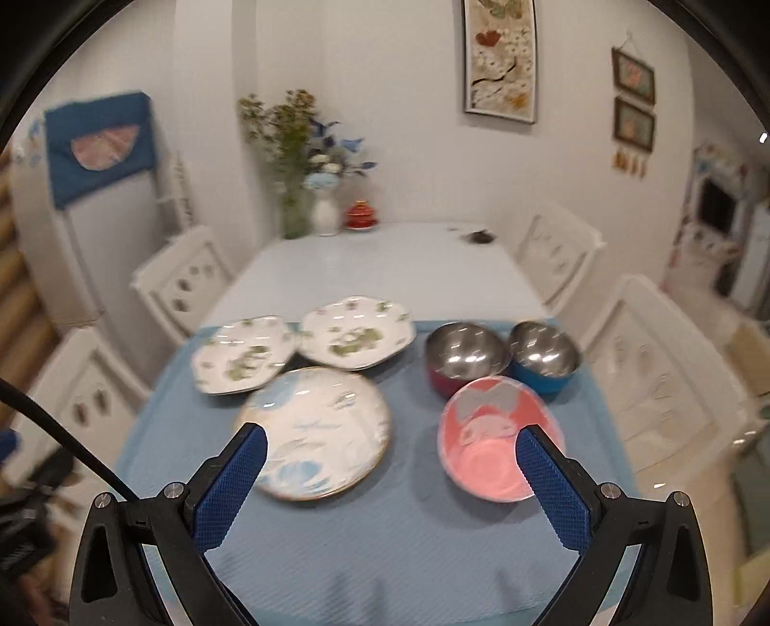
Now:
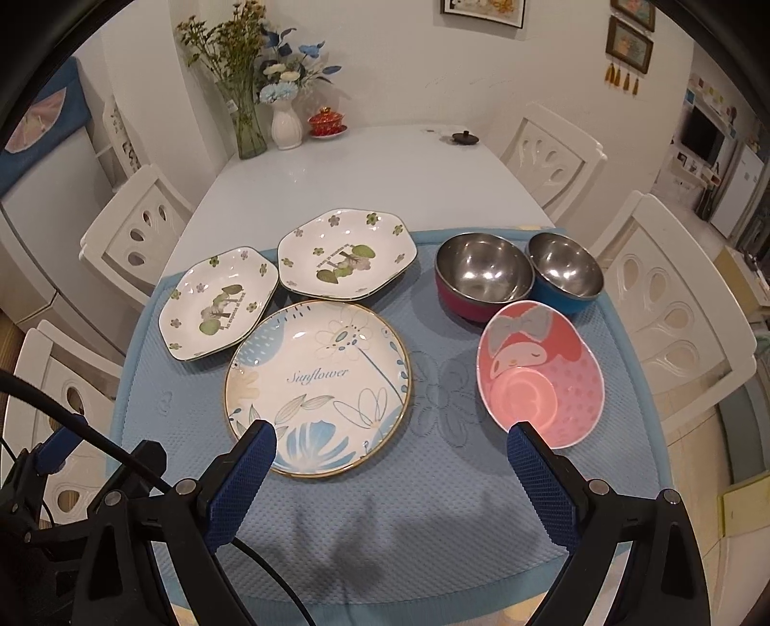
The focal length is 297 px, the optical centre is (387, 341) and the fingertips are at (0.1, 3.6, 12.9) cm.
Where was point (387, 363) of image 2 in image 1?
[373, 423]
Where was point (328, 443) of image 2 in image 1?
[314, 477]
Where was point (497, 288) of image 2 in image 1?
[479, 370]
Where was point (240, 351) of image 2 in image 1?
[256, 397]
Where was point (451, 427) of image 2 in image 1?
[419, 482]
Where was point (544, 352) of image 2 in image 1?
[511, 425]
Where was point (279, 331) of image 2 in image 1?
[290, 386]
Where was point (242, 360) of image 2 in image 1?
[256, 404]
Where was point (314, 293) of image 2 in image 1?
[324, 362]
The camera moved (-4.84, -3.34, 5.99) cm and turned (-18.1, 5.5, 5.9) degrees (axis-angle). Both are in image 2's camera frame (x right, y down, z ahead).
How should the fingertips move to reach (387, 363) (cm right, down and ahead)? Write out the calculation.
In image 1: (373, 423)
Lens distortion: small
Corrected for the turn = (373, 423) rotated by (18.1, -5.5, -5.9) degrees = (349, 330)
Parallax in x = 349 - 387 = -38 px
Pixels from centre = 349 - 387 = -38 px
Depth = (focal length * move right - pixels from centre * move ahead) / parallax = (297 * (-4.84) - (-38) * 5.99) / (-38) = (-1437.48 - (-227.62)) / (-38) = -1209.86 / (-38) = 31.8 cm
Right of the camera = (x - centre x) * depth / focal length = (387 - 387) * 31.8 / 297 = 0.0 cm
Down from the camera = (y - centre y) * depth / focal length = (363 - 341) * 31.8 / 297 = 2.4 cm
From the fingertips = (right, down, depth) - fingertips = (0.0, 2.4, 31.8) - (0.1, 3.6, 12.9) = (-0.1, -1.2, 18.9) cm
Would closing now pinch that exact spot? no
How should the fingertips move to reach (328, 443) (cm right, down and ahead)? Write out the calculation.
In image 1: (314, 477)
Lens distortion: too large to triangulate
Estimated depth: about 27.4 cm
Right of the camera: about -5.7 cm
Down from the camera: about 9.9 cm
From the fingertips = (right, down, depth) - fingertips = (-5.7, 9.9, 27.4) - (0.1, 3.6, 12.9) = (-5.8, 6.3, 14.5) cm
Would closing now pinch that exact spot? no
